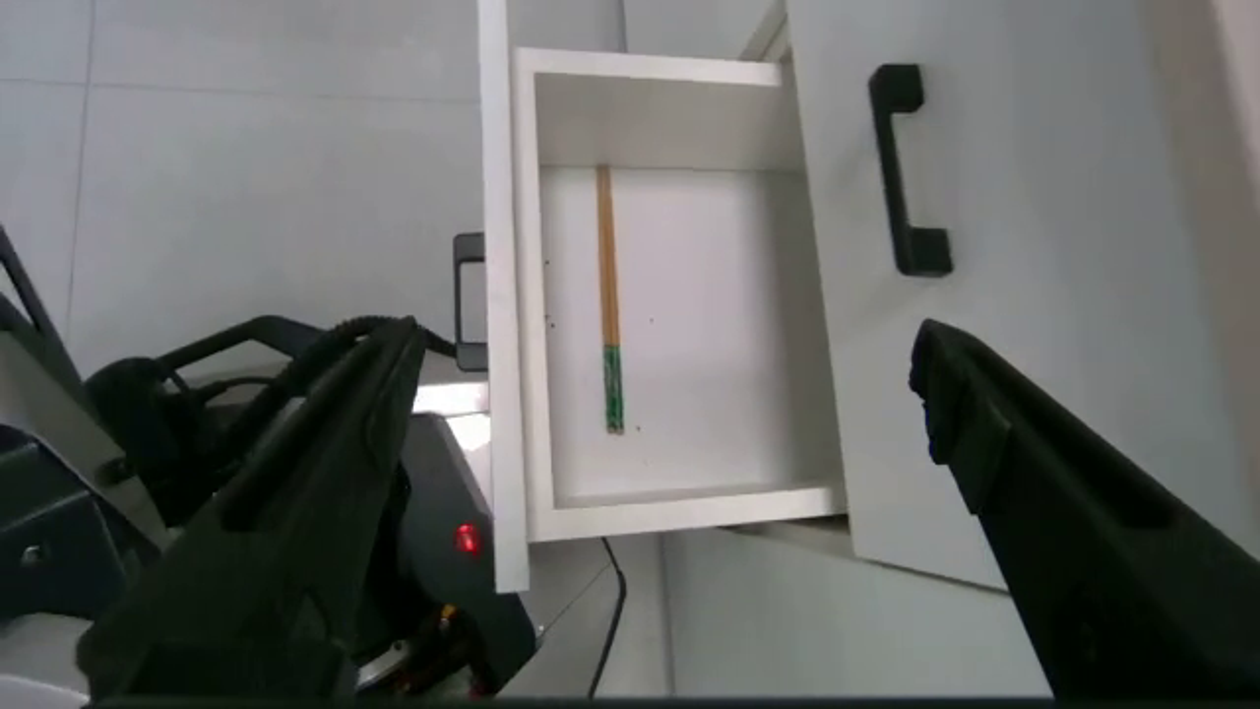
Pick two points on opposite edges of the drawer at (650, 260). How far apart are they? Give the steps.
Physical size ≈ 31.6 cm
Edges: (637, 55), (669, 529)
Size in pixels = √((669 − 637)² + (529 − 55)²) = 475 px
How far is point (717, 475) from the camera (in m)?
0.499
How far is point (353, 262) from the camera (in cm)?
85.9
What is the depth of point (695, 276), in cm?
52.1
